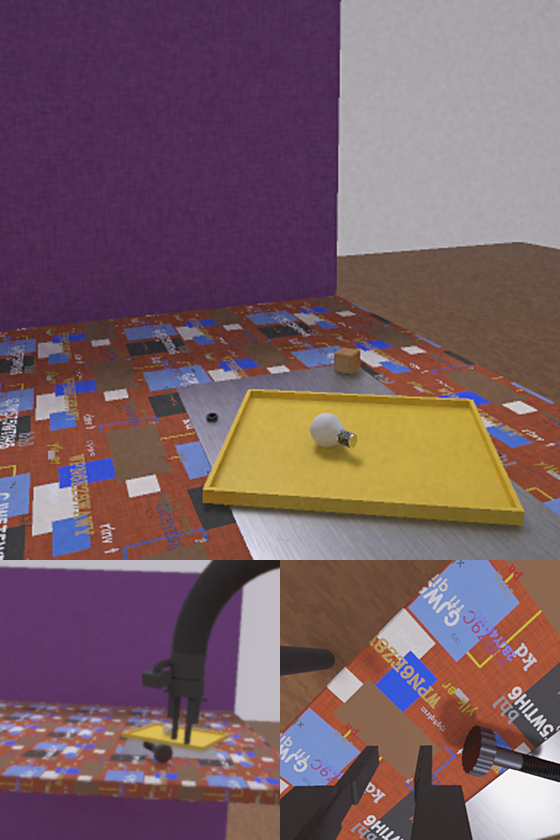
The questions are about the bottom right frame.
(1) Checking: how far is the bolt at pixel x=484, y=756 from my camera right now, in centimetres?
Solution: 13.5 cm
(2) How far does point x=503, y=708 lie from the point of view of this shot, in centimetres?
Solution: 16.8 cm
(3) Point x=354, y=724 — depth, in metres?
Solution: 0.172 m
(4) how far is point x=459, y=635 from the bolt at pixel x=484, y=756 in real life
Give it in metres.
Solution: 0.094 m
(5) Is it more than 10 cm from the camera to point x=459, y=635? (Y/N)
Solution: Y
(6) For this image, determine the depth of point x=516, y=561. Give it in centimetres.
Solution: 14.3 cm
